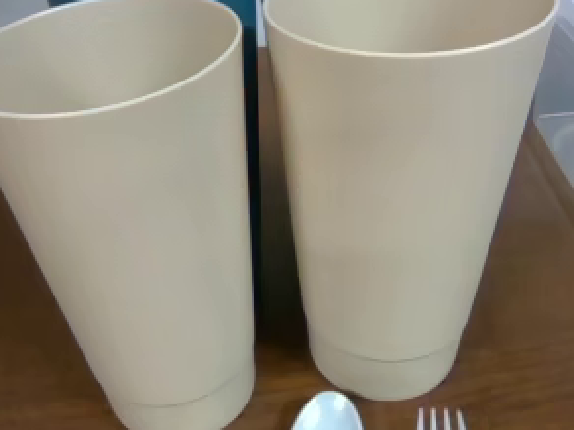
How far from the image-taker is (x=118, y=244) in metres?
0.192

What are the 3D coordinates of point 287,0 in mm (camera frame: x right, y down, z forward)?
(0, -74, 227)

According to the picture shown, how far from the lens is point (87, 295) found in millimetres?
209

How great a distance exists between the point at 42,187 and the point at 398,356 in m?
0.158

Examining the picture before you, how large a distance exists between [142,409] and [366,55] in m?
0.166

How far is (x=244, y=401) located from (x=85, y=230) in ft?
0.424

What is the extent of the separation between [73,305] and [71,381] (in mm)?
103

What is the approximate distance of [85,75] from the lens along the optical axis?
0.780 feet

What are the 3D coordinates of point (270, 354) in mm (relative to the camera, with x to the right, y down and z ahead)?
(-9, 68, 309)

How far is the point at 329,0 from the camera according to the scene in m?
0.242

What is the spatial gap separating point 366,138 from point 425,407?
0.140 meters

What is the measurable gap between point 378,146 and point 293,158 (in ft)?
0.121

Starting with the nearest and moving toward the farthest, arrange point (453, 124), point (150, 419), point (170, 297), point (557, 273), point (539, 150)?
point (453, 124), point (170, 297), point (150, 419), point (557, 273), point (539, 150)

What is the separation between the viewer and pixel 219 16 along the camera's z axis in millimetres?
216

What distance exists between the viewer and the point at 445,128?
19.2cm

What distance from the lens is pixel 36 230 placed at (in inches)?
7.66

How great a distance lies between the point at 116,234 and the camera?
19.0cm

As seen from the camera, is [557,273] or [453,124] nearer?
[453,124]

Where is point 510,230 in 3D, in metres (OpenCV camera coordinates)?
(0.127, 0.010, 0.375)

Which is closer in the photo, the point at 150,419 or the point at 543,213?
the point at 150,419

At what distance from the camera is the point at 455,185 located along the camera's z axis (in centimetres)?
20.8

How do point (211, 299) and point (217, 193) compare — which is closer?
point (217, 193)

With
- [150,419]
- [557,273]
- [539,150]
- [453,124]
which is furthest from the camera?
[539,150]
